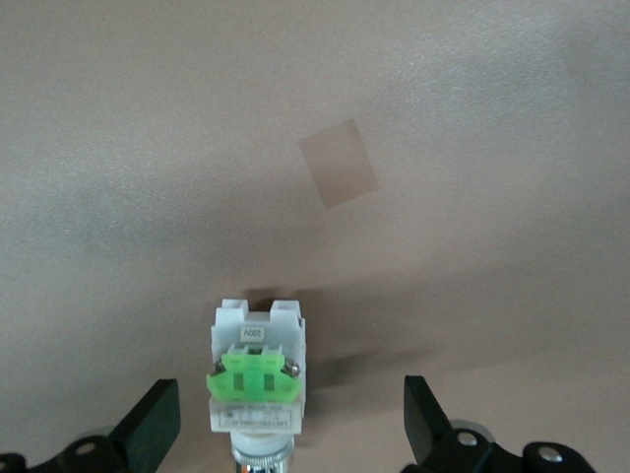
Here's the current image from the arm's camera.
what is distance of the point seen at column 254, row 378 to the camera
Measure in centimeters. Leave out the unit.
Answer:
14.7
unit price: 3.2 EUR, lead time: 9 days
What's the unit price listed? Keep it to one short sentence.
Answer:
The unit price is 3.2 EUR.
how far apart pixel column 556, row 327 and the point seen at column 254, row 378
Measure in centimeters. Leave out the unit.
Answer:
13.5
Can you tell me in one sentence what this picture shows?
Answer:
A white part with a bright green insert and a metal end sits between two black gripper fingers, over a plain beige-grey surface with a faint four-sided patch on it.
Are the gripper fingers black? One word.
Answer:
Yes
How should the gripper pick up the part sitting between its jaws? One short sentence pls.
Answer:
Grip it gently by the sides of the white housing, keeping clear of the metal bits.
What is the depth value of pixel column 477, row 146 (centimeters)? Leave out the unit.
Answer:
15.4
